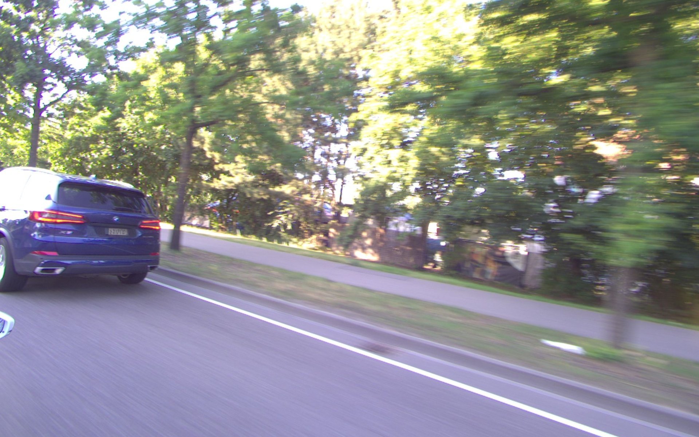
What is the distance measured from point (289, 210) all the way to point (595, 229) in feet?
58.9

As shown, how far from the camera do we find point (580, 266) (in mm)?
14569

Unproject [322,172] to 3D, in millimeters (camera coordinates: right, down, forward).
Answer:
(-1498, -2786, 18487)

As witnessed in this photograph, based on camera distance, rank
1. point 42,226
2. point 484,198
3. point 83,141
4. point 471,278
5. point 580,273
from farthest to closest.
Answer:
1. point 83,141
2. point 471,278
3. point 580,273
4. point 484,198
5. point 42,226

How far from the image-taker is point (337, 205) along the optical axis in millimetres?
22750

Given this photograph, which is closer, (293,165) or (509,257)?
(293,165)

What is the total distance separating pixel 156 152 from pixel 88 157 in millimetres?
9973

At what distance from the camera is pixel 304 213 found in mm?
22791

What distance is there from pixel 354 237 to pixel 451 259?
16.1 ft

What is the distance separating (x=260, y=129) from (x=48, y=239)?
5637 mm

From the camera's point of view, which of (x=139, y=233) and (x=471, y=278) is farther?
(x=471, y=278)

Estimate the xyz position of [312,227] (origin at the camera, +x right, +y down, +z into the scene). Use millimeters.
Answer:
(-2939, -79, 27425)

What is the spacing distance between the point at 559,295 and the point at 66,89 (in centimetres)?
2180

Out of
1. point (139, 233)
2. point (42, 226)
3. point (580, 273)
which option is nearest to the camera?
point (42, 226)

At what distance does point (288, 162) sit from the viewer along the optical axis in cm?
948

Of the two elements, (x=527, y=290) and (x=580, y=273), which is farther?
(x=527, y=290)

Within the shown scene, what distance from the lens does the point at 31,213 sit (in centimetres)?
469

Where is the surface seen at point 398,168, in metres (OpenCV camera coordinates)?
(2.06, -2.51, 15.68)

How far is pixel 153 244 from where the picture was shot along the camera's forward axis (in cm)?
542

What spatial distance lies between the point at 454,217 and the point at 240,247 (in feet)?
25.9

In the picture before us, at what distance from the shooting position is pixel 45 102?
585 inches

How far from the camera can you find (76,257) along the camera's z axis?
463 cm

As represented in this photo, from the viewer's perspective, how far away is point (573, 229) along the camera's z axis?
9.91m
